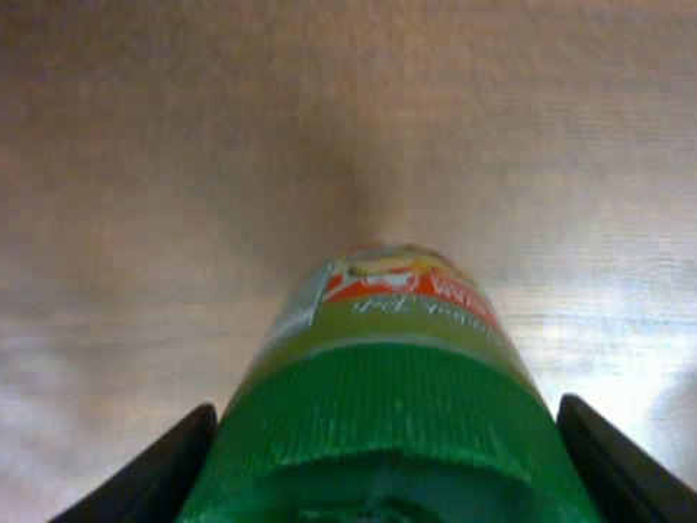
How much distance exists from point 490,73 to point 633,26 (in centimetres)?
4.9

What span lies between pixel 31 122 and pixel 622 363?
9.46 inches

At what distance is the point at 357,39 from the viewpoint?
154 millimetres

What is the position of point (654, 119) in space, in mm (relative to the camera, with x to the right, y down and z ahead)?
(107, -50, 155)

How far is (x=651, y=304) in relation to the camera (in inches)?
6.99

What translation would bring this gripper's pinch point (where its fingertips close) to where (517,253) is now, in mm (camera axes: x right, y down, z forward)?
(56, -37, 79)

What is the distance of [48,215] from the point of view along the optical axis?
0.180 meters

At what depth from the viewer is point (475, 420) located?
6.4 cm

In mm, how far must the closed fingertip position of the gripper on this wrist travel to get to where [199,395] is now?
131

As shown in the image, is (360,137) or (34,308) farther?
(34,308)

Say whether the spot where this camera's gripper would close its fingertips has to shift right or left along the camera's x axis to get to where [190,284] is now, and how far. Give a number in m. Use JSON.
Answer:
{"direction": "left", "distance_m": 0.068}

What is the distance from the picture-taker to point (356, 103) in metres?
0.160

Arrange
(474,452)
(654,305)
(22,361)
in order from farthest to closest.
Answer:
(22,361)
(654,305)
(474,452)

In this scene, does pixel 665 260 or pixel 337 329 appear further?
pixel 665 260

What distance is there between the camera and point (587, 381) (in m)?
0.191

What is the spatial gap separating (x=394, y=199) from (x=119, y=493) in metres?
0.127

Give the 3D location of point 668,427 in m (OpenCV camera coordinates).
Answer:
(0.144, 0.075, 0.197)

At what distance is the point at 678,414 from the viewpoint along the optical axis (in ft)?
0.638

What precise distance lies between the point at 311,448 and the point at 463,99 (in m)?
0.132

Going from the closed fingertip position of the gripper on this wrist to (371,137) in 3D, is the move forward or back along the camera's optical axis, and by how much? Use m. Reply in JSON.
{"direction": "forward", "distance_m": 0.069}

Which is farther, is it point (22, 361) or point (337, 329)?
point (22, 361)

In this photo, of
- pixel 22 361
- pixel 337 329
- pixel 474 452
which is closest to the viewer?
pixel 474 452

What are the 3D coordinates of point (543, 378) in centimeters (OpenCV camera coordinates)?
(8.3, 4.9, 19.1)

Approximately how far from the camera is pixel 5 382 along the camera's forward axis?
8.12 inches

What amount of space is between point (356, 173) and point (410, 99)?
3.1 centimetres

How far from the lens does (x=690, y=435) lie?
0.649 ft

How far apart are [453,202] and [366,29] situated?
6.5cm
